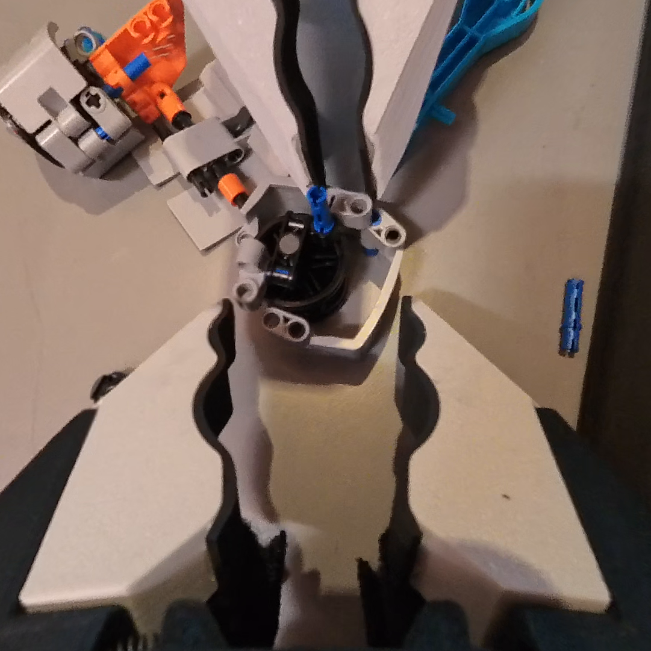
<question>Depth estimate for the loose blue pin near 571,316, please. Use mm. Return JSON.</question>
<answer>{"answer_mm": 156}</answer>
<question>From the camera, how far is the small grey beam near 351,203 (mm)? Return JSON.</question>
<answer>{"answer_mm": 141}</answer>
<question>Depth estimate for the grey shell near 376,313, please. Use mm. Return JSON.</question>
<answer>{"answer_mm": 141}</answer>
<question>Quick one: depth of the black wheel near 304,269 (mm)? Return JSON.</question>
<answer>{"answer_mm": 144}</answer>
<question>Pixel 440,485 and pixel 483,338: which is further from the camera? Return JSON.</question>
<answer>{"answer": "pixel 483,338"}</answer>
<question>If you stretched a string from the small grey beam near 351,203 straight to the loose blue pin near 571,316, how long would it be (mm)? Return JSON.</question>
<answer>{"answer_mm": 79}</answer>
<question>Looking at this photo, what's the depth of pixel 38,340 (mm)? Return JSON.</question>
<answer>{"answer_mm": 168}</answer>
